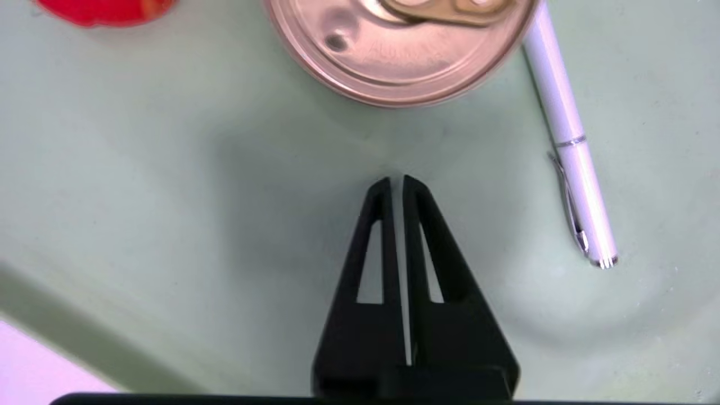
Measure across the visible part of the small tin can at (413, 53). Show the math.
Real size ≈ 5.3 cm
Opposite edges: (291, 53), (509, 53)
Size in pixels = 509 - 291 = 218 px
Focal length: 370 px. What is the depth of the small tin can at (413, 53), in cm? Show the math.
Depth = focal length * real size / size in pixels = 370 * 5.3 / 218 = 9.0 cm
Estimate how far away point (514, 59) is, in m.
0.123
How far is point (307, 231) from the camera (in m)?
0.131
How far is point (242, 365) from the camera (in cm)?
14.0
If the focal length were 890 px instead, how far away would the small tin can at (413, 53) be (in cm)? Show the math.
Depth = focal length * real size / size in pixels = 890 * 5.3 / 218 = 21.6 cm
